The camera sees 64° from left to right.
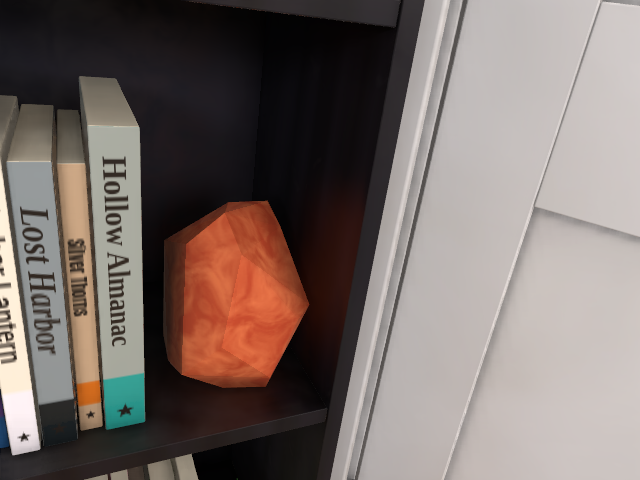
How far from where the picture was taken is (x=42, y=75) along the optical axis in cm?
42.9

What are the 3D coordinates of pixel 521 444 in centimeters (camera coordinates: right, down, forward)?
(22.1, 22.5, 56.3)

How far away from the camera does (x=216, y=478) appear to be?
0.69m

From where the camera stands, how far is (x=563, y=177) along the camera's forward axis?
45.0 cm

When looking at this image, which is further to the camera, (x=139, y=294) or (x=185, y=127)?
(x=185, y=127)

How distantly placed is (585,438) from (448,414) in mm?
140

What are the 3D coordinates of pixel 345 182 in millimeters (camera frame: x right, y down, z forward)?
(18, -41, 363)

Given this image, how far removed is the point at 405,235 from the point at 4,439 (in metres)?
0.39

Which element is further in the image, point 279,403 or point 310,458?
point 310,458

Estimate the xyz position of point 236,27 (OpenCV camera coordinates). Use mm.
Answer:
(-77, -197, 475)

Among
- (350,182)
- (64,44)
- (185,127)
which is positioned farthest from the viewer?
(185,127)

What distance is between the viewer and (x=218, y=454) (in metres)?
0.71

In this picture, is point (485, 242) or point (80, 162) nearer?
point (80, 162)

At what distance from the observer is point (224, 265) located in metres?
0.36

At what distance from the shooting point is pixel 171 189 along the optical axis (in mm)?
518

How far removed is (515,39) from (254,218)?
270 millimetres

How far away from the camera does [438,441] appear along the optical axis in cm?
60.8

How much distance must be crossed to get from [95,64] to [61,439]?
0.30m

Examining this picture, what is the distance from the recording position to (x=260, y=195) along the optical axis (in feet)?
1.75

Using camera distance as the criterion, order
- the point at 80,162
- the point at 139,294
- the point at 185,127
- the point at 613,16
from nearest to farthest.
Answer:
the point at 80,162, the point at 139,294, the point at 613,16, the point at 185,127

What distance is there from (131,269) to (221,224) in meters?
0.07

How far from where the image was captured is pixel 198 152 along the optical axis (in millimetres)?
512

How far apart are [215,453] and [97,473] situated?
38.6 cm
